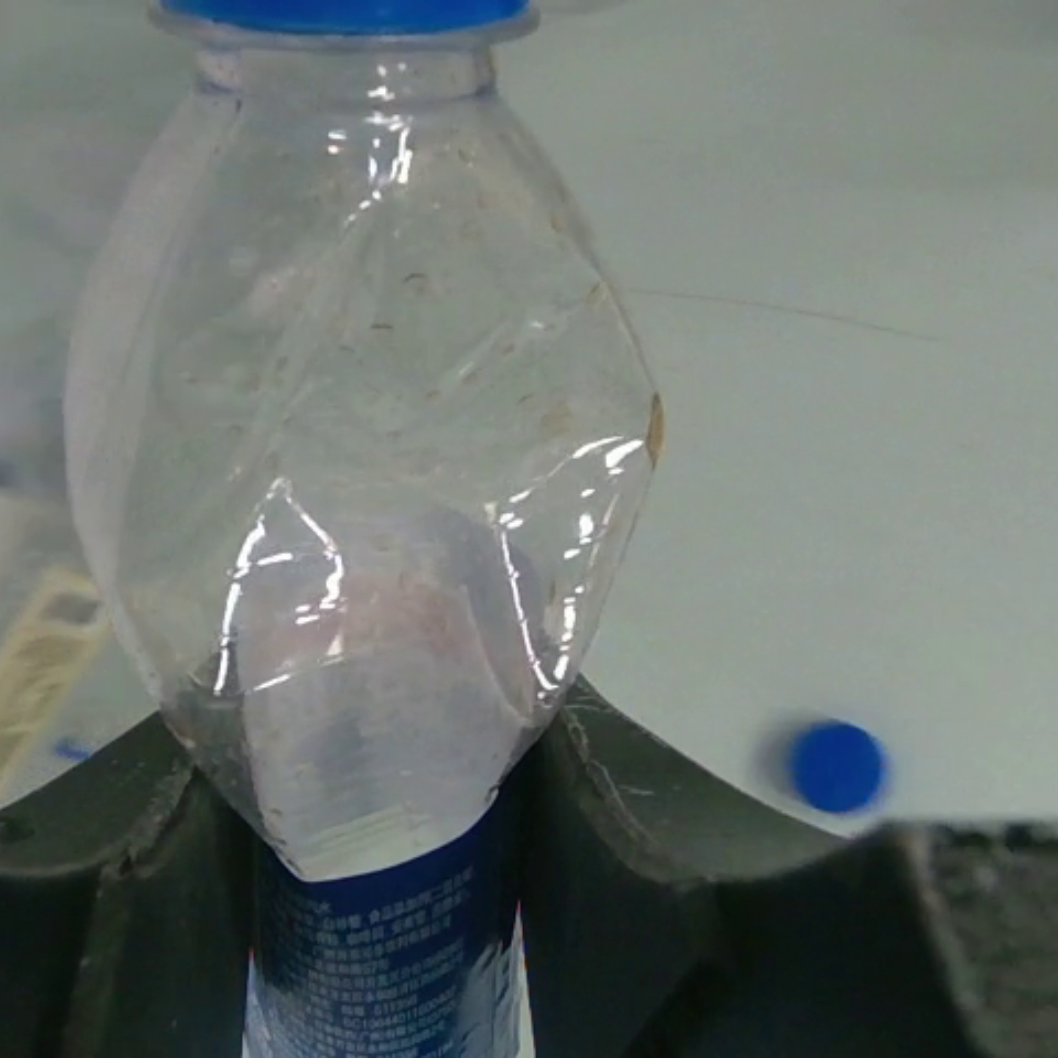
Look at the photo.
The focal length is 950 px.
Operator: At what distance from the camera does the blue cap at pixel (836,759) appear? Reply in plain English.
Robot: The camera's distance to the blue cap at pixel (836,759) comes out to 30.7 centimetres.
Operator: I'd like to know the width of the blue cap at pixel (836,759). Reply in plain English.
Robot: To grasp the blue cap at pixel (836,759), the gripper must open about 2.9 centimetres.
